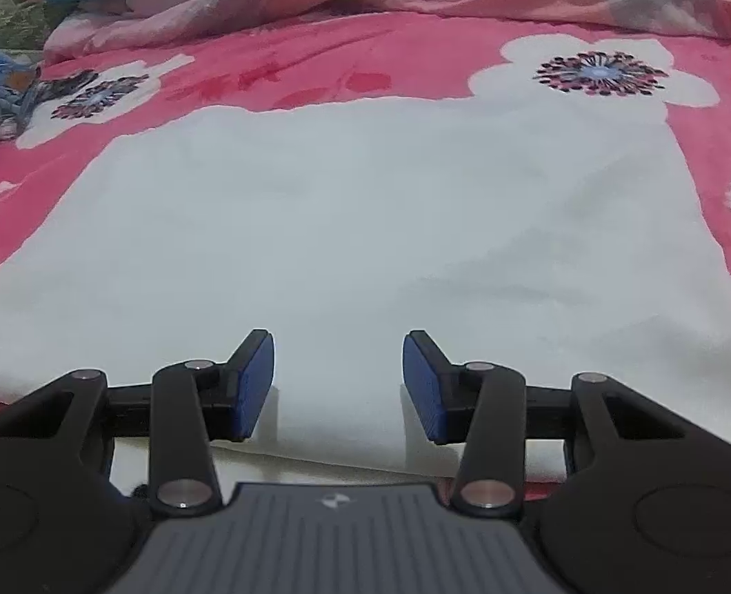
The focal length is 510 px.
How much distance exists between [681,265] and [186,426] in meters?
0.217

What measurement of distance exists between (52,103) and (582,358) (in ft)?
2.337

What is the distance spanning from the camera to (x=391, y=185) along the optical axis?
0.283m

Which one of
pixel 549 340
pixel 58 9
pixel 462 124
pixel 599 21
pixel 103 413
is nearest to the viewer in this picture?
pixel 103 413

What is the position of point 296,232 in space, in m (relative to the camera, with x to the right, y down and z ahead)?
(-0.036, -0.033, 0.265)

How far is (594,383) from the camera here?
0.090 m

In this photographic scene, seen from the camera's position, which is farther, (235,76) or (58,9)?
(58,9)

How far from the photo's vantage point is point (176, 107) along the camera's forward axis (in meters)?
0.486

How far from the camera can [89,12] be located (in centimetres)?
75.3

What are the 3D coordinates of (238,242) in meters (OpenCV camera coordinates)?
(-0.067, -0.028, 0.267)

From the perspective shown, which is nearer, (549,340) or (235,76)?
(549,340)

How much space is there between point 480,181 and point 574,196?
0.053 meters

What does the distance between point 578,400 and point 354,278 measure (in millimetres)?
158

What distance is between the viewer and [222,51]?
0.602 m

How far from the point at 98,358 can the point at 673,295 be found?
257mm

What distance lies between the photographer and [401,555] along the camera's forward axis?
51 mm

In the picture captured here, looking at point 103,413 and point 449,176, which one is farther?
point 449,176

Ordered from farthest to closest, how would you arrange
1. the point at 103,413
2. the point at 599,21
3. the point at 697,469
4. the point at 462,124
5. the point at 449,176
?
the point at 599,21 → the point at 462,124 → the point at 449,176 → the point at 103,413 → the point at 697,469

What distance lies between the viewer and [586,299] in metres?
0.206

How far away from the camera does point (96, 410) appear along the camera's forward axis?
77 mm

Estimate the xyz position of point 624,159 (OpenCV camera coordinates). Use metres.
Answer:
(0.154, -0.076, 0.269)

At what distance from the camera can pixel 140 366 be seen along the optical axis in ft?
0.672

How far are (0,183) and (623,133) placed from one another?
1.793ft
